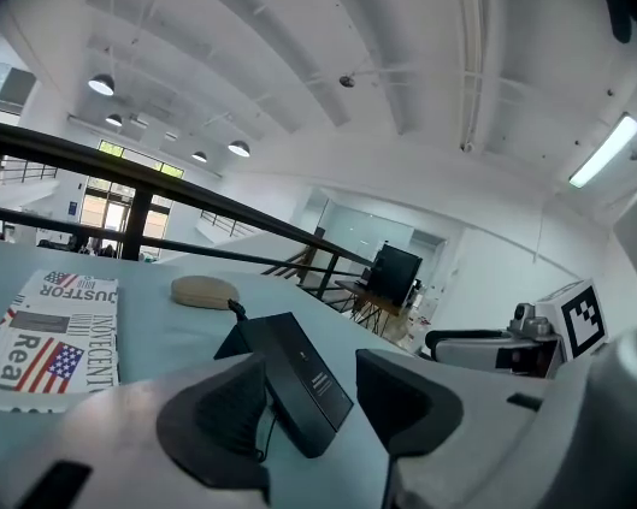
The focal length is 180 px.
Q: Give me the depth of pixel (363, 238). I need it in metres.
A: The camera is 4.91 m from pixel (363, 238).
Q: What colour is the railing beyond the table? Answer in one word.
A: Black
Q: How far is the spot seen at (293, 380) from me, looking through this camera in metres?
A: I'd estimate 0.20 m.
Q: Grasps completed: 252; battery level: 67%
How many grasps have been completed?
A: 252 grasps have been completed.
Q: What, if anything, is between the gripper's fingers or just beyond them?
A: a black box-shaped object
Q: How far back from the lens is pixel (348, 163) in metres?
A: The depth is 3.59 m.
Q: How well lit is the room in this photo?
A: The room is brightly lit, with ceiling lights and daylight coming through the windows.
